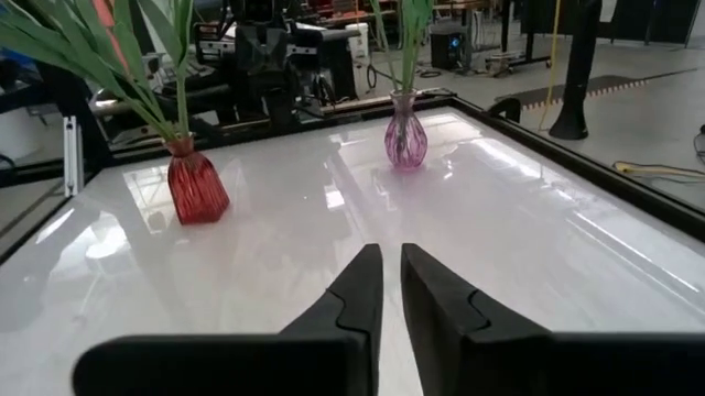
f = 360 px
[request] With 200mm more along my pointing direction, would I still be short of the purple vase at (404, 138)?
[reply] yes
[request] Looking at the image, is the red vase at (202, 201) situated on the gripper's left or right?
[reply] I'd say left.
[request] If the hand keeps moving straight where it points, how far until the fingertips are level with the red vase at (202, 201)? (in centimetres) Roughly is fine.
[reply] Approx. 32cm.
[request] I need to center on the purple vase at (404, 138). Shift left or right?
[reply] Hmm, right.
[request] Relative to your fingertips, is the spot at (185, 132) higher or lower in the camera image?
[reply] The spot at (185, 132) is higher in the camera image.
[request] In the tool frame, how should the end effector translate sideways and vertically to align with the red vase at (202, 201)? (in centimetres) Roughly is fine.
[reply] Shift 21cm to the left and 11cm down.
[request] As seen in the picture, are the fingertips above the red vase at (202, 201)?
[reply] No.
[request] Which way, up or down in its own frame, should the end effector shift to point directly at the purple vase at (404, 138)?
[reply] It's down.
